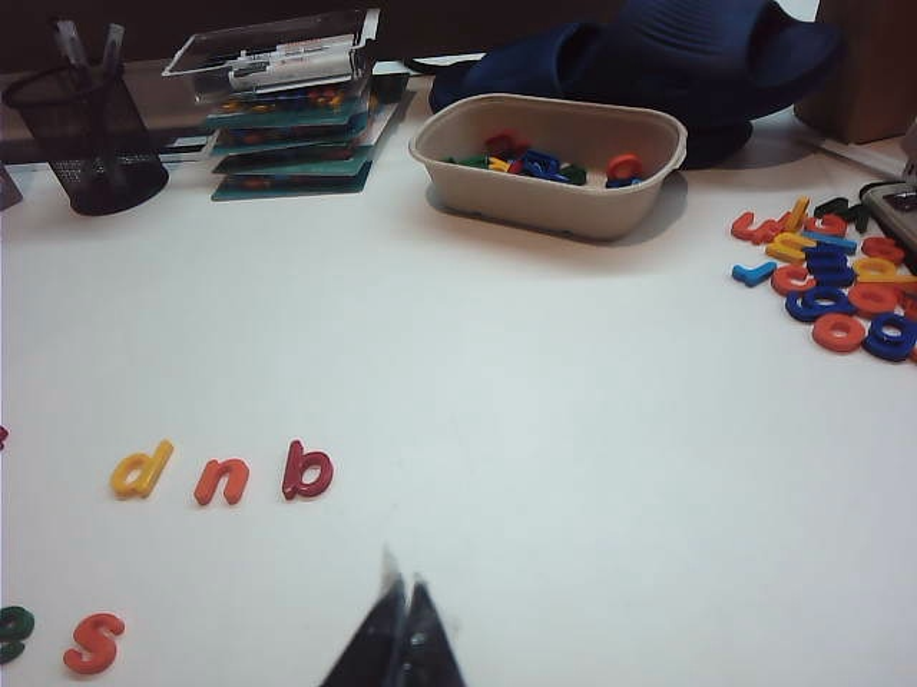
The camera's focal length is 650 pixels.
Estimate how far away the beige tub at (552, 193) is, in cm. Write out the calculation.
Actual size ≈ 17.7 cm
Edge pixels: (409, 150), (666, 179)
Size in the image = √((666 − 409)² + (179 − 150)²) = 259 px
Distance = focal length × actual size ÷ size in the image = 650 × 17.7 ÷ 259 = 44.4 cm
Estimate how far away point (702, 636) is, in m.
0.250
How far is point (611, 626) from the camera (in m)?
0.256
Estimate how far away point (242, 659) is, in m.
0.264
